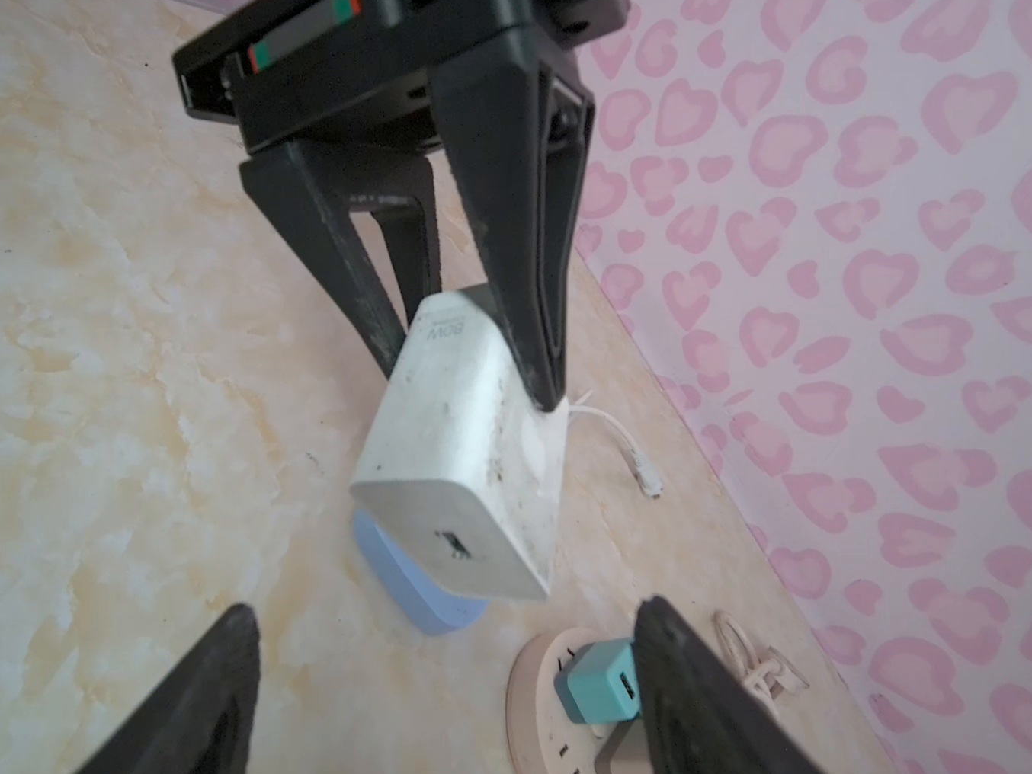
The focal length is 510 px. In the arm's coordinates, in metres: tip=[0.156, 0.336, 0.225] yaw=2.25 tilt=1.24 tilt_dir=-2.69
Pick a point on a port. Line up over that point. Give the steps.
Port: at (453, 542)
Spot straight below the gripper: (184, 739)
Gap right in the picture ≈ 0.006 m
Gap up in the picture ≈ 0.018 m
Picture right, in the arm's axes = (cos(yaw), sin(yaw)) = (cos(2.25), sin(2.25)) = (-0.628, 0.778)
Picture up, in the arm's axes = (-sin(yaw), cos(yaw)) = (-0.778, -0.628)
Move = gap right · picture right + gap up · picture up = 0.006 · (-0.628, 0.778) + 0.018 · (-0.778, -0.628) = (-0.018, -0.007) m
Target = tip + move = (0.156, 0.336) + (-0.018, -0.007) = (0.138, 0.329) m
Distance to move = √((-0.018)² + (-0.007)²) = 0.019 m
Lined up to begin with (within 0.02 m)? 0.019 < 0.02, so yes
